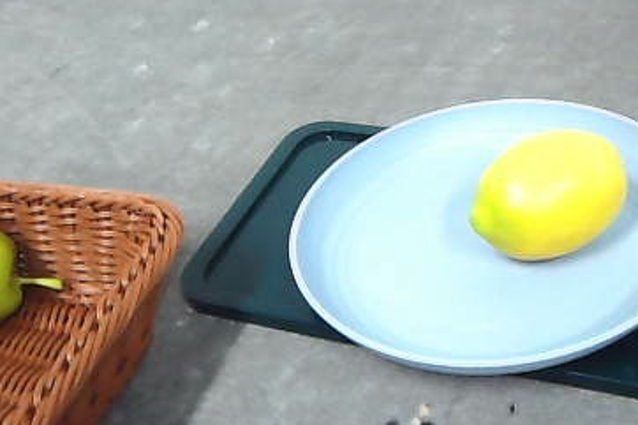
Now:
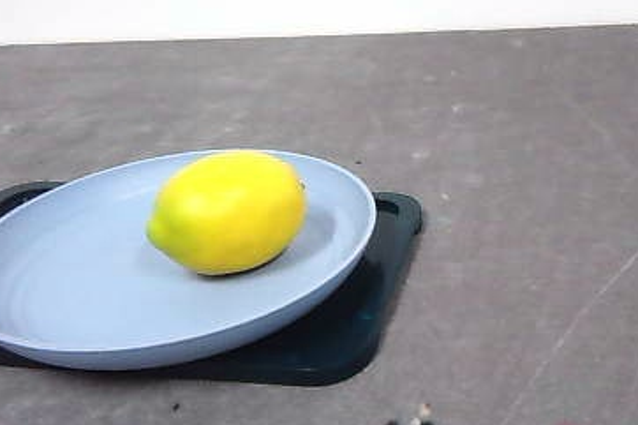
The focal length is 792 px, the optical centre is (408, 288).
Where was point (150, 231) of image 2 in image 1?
[474, 219]
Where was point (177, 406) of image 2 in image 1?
[513, 408]
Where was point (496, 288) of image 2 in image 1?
out of view
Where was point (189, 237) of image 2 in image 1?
[515, 228]
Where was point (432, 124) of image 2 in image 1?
out of view
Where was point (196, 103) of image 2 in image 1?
[455, 11]
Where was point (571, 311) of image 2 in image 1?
out of view
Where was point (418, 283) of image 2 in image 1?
out of view
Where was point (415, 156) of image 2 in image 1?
out of view
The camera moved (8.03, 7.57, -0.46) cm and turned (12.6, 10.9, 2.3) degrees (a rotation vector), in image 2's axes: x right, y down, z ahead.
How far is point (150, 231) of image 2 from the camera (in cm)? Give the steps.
In image 1: (474, 219)
Lens distortion: small
With the camera's turn undone = (474, 219) rotated by (-12.6, -10.9, -2.3) degrees = (323, 395)
Parallax in x = 323 - 150 = 173 px
Pixels from centre = 323 - 408 = -85 px
Depth = (focal length · move right - pixels from centre · move ahead) / parallax = (792 · 8.03 - (-85) · (-0.46)) / 173 = (6359.76 - 39.1) / 173 = 6320.66 / 173 = 36.5 cm
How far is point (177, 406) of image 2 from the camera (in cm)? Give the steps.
In image 1: (513, 408)
Lens distortion: small
With the camera's turn undone = (513, 408) rotated by (-12.6, -10.9, -2.3) degrees = (371, 593)
Parallax in x = 371 - 177 = 194 px
Pixels from centre = 371 - 408 = -37 px
Depth = (focal length · move right - pixels from centre · move ahead) / parallax = (792 · 8.03 - (-37) · (-0.46)) / 194 = (6359.76 - 17.02) / 194 = 6342.74 / 194 = 32.7 cm
